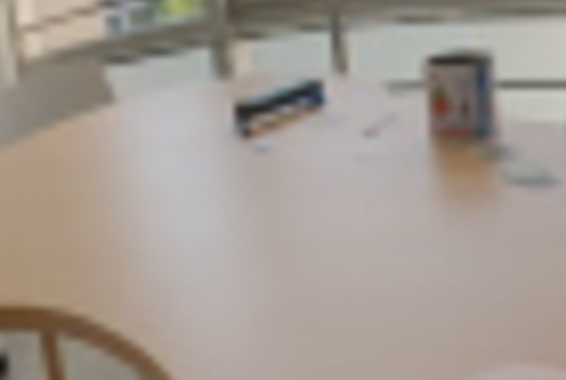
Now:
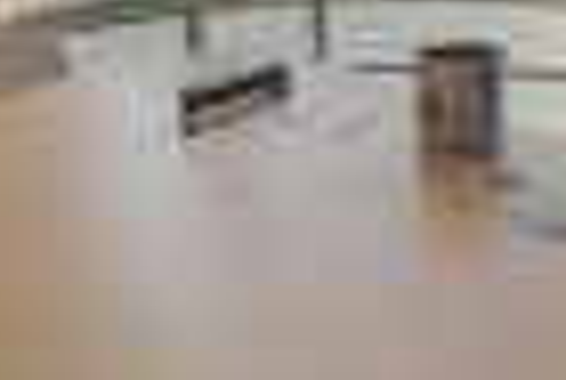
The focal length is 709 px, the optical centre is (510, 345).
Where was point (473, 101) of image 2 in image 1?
[471, 95]
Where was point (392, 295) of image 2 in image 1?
[415, 224]
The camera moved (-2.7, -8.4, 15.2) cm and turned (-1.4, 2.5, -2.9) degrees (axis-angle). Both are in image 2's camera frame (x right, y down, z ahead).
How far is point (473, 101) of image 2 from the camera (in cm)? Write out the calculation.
Same point in image 1: (471, 95)
Lens distortion: too large to triangulate
Depth by eye ~ 51.8 cm
